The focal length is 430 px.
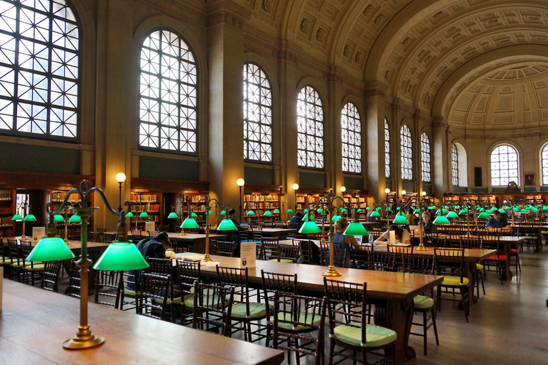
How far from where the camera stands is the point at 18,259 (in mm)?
8029

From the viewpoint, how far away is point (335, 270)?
556 centimetres

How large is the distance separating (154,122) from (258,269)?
416 inches

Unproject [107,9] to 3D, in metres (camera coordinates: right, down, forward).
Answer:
(-5.31, -5.54, 13.64)

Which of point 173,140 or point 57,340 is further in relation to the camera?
point 173,140

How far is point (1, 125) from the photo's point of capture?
11.4 metres

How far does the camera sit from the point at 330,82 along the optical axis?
23.6 m

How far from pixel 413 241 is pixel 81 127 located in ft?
33.5

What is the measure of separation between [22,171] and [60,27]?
15.1ft

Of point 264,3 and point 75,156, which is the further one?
point 264,3

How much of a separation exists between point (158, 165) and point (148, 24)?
16.3ft

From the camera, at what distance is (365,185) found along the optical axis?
88.3 feet

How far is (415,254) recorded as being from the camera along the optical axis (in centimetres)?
726

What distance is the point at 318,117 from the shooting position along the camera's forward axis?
76.3 ft

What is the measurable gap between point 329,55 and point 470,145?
24.0m

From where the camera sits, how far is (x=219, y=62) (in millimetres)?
16839

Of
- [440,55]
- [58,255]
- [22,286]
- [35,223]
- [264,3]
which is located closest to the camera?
[58,255]

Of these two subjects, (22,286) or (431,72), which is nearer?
(22,286)

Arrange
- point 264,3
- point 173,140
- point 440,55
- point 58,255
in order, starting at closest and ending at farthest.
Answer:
point 58,255 → point 173,140 → point 264,3 → point 440,55

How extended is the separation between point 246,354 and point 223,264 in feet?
13.5

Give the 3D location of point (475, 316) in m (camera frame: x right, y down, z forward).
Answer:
(3.12, 2.08, 6.62)

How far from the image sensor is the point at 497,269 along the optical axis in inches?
404

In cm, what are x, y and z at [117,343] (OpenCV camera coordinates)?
(-100, 103, 271)
